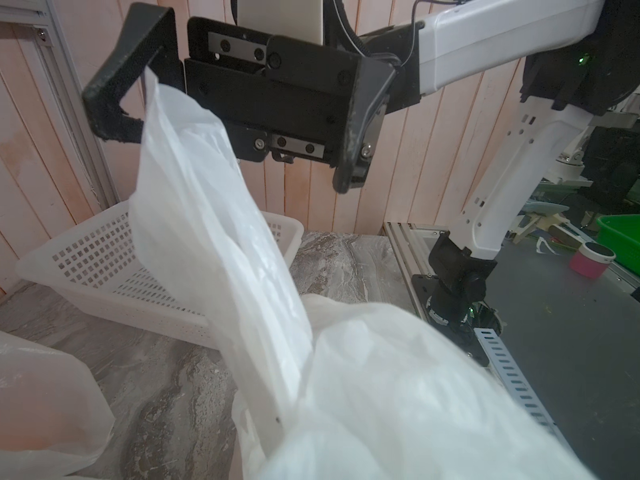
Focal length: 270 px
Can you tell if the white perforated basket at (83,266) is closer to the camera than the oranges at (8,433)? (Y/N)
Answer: N
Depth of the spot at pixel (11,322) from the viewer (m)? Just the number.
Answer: 0.414
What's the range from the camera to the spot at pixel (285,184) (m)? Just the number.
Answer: 0.678
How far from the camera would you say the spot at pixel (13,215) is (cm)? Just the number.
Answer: 48.1
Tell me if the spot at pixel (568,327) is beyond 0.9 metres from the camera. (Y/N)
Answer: N
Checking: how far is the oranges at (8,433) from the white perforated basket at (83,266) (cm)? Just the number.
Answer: 27.5
